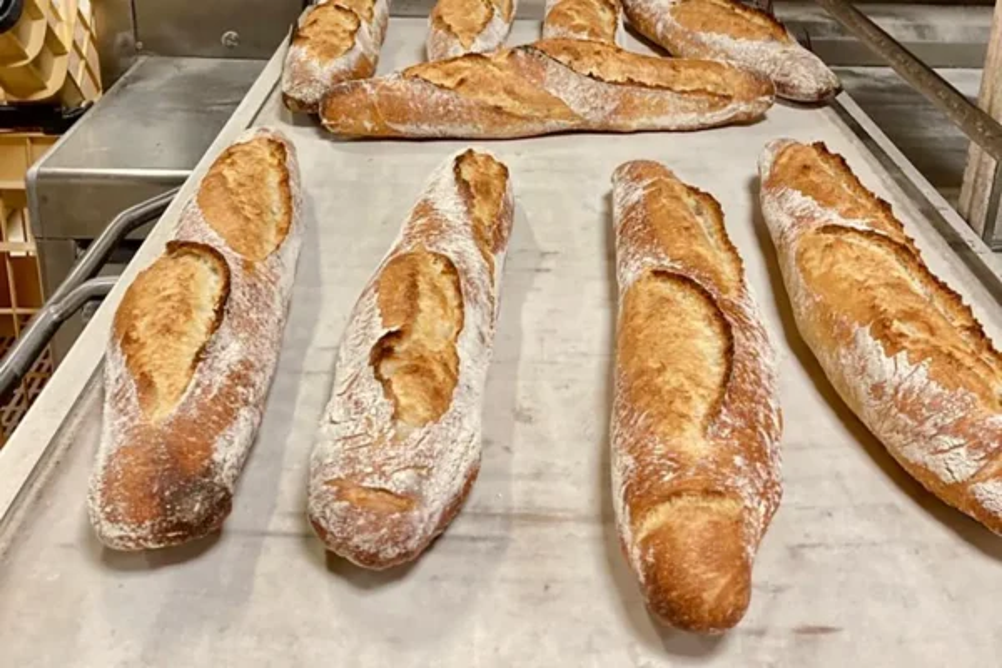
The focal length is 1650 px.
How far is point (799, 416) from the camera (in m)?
1.27
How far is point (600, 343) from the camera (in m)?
1.35
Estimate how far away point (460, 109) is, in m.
1.66
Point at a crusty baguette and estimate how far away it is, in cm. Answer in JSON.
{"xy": [688, 404], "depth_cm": 118.1}
